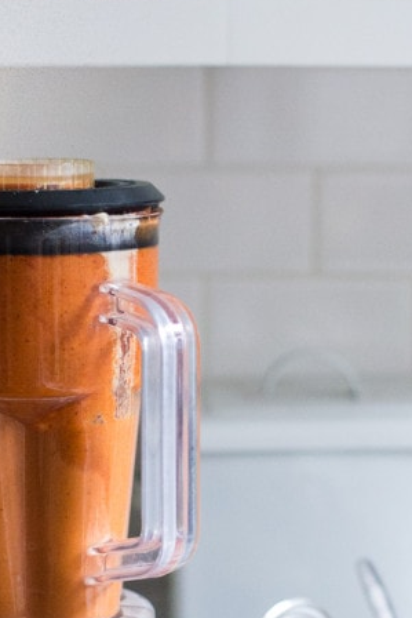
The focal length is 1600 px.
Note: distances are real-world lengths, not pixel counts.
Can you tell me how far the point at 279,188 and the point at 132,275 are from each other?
0.46m

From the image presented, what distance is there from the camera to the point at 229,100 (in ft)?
4.02

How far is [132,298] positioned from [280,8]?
0.94ft

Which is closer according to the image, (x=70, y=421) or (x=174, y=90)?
(x=70, y=421)

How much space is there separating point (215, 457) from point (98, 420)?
311 mm

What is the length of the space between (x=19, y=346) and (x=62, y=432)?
52 millimetres

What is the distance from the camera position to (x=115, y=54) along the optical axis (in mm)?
960

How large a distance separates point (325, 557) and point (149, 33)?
1.25ft

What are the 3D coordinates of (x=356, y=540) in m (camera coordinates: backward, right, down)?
(-1.10, 0.10, 0.16)

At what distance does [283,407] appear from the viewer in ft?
3.71

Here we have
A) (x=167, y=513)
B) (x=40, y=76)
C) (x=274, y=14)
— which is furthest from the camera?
(x=40, y=76)

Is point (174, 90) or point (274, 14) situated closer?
point (274, 14)

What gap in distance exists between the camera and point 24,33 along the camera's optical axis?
37.8 inches

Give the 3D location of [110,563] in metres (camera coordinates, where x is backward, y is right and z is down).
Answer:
(-0.80, -0.05, 0.13)

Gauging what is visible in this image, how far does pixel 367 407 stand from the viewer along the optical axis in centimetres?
112

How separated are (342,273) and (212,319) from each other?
0.11 meters

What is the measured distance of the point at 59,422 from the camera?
2.57 ft

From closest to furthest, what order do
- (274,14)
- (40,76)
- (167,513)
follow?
1. (167,513)
2. (274,14)
3. (40,76)

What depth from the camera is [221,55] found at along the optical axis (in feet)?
3.17

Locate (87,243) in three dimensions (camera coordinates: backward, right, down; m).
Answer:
(-0.76, -0.06, -0.03)

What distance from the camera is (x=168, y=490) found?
2.49ft

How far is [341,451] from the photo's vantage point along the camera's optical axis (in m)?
1.09
